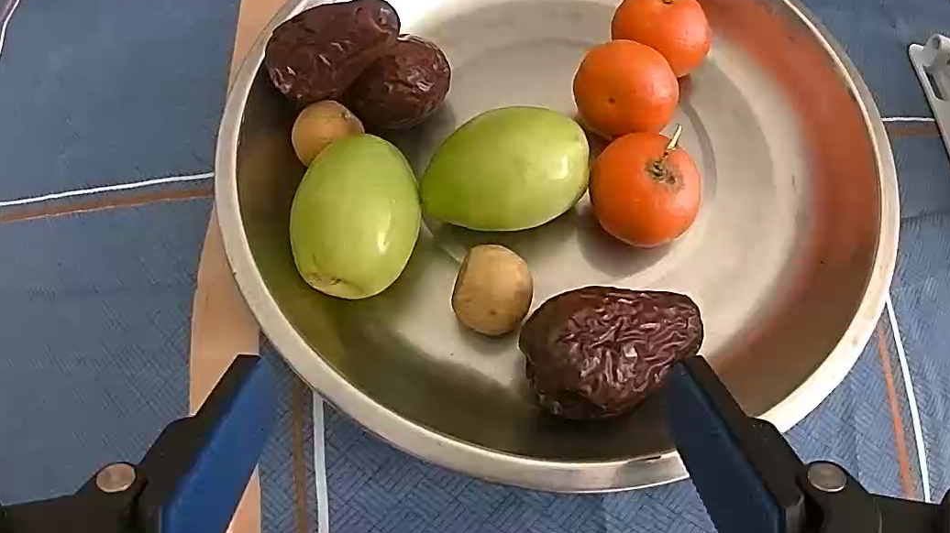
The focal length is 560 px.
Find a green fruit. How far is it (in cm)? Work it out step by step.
Location: (516, 167)
Opposite edges: (426, 168), (588, 168)
Apparent span = 588 − 426 = 162 px
True span ≈ 4.7 cm
Distance = focal length × true span / apparent span = 560 × 4.7 / 162 = 16.2 cm
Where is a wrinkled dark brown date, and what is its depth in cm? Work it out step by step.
Location: (404, 84)
Opposite edges: (363, 123), (442, 52)
Apparent span = √((442 − 363)² + (123 − 52)²) = 106 px
True span ≈ 3.6 cm
Distance = focal length × true span / apparent span = 560 × 3.6 / 106 = 19.0 cm
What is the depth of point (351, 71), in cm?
16.7
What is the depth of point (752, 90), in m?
0.20
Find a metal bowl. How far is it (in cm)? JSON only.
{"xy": [787, 258], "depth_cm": 16.7}
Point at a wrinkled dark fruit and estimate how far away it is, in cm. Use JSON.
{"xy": [598, 349], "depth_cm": 13.1}
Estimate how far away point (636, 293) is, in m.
0.14
